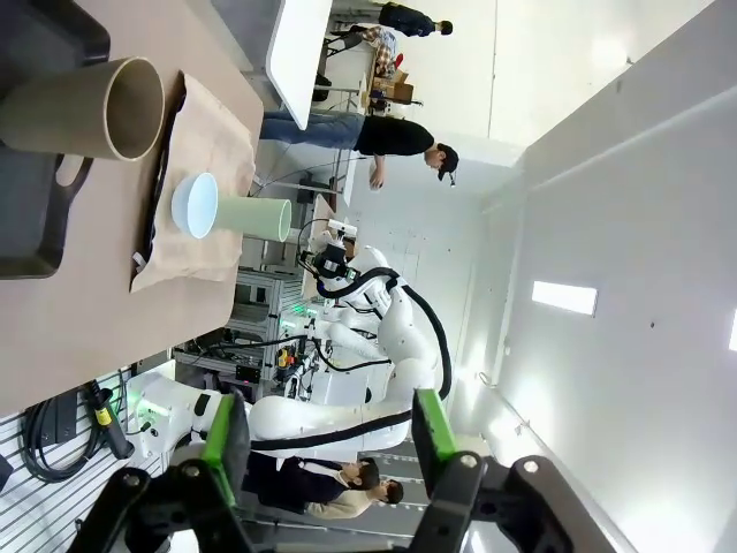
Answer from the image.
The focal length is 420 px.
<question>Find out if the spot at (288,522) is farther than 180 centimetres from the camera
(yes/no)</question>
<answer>yes</answer>
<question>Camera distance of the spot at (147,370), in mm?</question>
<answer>approximately 900 millimetres</answer>
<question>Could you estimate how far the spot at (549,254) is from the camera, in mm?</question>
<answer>approximately 3463 millimetres</answer>
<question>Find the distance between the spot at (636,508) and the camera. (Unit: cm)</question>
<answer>approximately 169.5 centimetres</answer>
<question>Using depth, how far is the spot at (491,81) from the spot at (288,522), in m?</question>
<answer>approximately 4.973 metres</answer>
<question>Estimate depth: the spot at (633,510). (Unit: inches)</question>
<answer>approximately 67.3 inches</answer>
